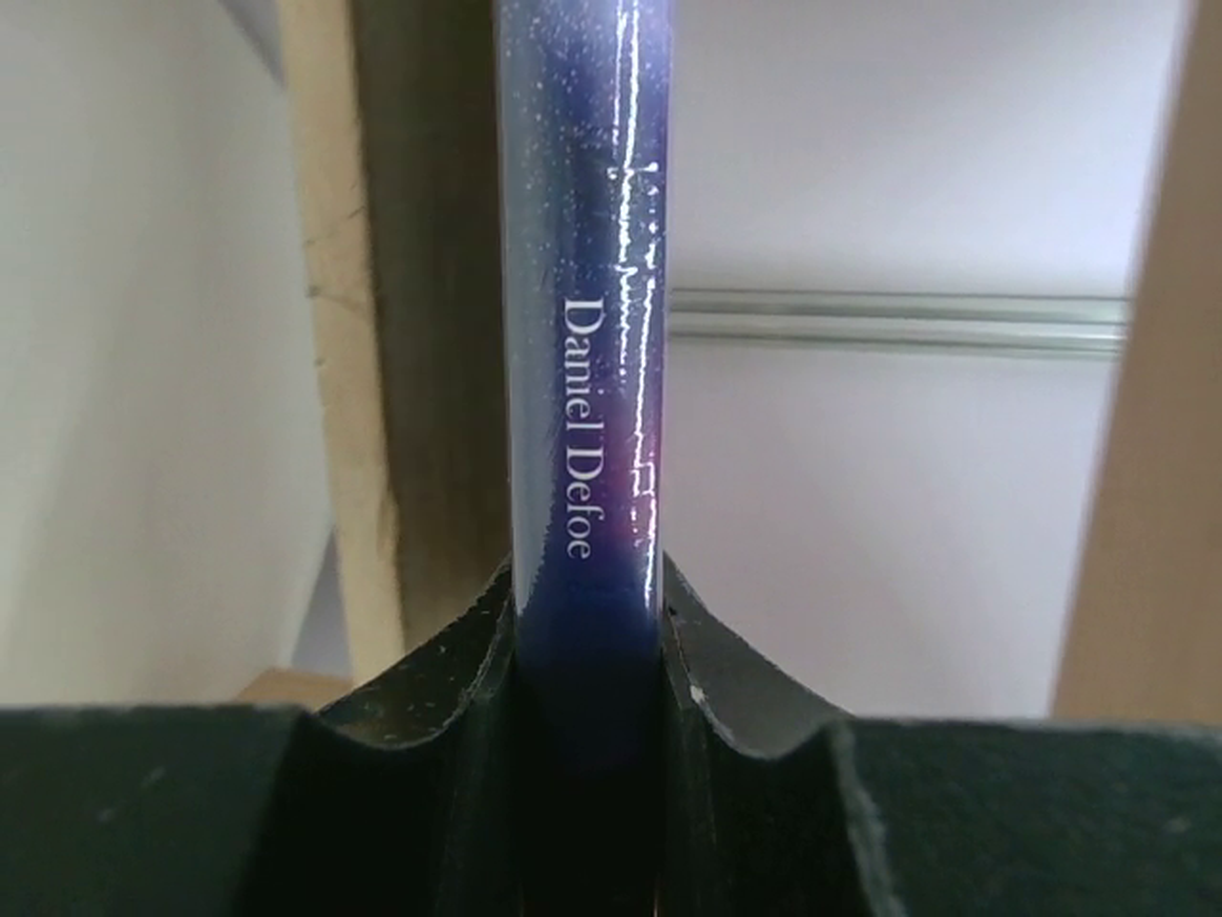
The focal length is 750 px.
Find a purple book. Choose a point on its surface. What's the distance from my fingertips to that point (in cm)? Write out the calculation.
Where the fingertips would meet: pixel (592, 566), depth ~ 14.9 cm
Purple book: pixel (583, 62), depth ~ 7.4 cm
Ahead = object depth - fingertip depth = 7.4 - 14.9 = -7.5 cm
Right of the fingertips ~ 0.1 cm
Down from the fingertips ~ -6.0 cm
Total distance = sqrt(ahead**2 + right**2 + down**2) = sqrt((-7.5)**2 + 0.1**2 + (-6.0)**2) = 9.6 cm
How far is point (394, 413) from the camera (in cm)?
14.9
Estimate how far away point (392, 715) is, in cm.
7.3
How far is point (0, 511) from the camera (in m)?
0.282
